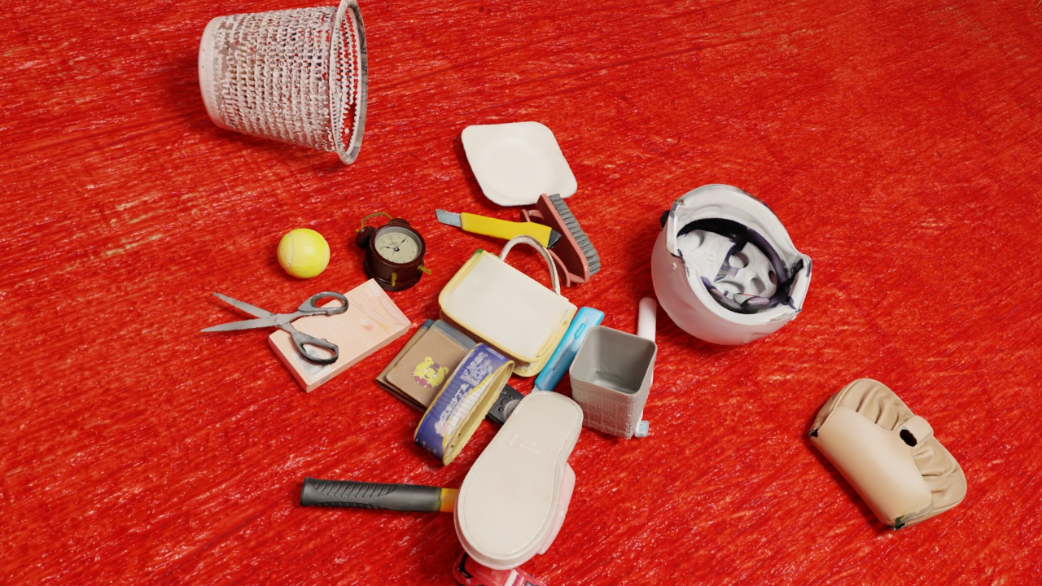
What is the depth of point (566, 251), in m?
1.07
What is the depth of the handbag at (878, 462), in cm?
103.3
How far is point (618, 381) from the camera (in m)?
0.90
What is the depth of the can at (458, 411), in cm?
89.8
